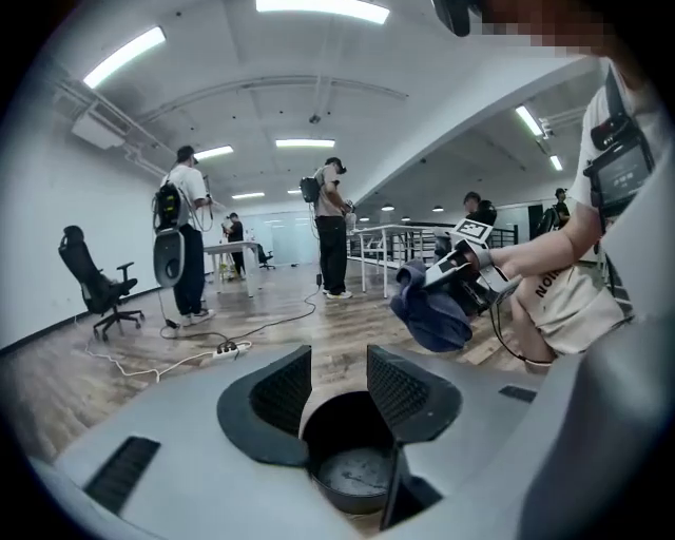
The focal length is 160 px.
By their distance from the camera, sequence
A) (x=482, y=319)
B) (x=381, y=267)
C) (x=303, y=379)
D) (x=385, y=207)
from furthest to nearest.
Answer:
(x=385, y=207), (x=381, y=267), (x=482, y=319), (x=303, y=379)

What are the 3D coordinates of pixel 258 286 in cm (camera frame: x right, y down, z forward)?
(-139.2, 31.0, 255.8)

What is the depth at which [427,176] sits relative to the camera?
3.454 metres

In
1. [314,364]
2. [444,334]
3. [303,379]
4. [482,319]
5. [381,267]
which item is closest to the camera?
[303,379]

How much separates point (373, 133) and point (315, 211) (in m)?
2.508

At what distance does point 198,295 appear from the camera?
1.147 meters

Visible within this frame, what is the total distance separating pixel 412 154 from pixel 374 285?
241.0 cm

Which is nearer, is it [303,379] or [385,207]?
[303,379]

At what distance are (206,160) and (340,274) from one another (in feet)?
15.105

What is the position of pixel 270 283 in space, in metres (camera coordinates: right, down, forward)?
(-1.262, 0.270, 2.756)

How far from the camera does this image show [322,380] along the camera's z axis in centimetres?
62.8

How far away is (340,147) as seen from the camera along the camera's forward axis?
10.316 feet

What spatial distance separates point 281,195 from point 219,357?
5.391m

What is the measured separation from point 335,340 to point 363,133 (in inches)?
145.76

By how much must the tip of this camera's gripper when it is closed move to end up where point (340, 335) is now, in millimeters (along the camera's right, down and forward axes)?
(-7, 395, 897)

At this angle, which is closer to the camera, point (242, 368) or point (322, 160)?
point (242, 368)

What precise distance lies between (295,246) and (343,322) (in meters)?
4.101

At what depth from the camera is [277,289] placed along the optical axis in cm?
231.4

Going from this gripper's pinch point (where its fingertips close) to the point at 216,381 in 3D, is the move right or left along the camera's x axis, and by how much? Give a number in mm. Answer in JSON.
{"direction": "left", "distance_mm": 59}

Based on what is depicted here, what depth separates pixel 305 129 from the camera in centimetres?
258.0

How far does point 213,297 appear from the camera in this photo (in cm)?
194.4

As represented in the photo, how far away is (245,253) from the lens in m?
1.887

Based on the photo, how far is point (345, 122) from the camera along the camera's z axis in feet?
7.989

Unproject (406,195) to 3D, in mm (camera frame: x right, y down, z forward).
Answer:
(2041, -2234, 4430)

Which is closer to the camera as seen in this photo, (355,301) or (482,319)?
(482,319)

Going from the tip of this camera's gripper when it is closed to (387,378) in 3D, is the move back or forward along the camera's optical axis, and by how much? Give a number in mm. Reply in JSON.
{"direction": "back", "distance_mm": 36}

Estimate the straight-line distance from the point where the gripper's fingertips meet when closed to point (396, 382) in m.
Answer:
0.048
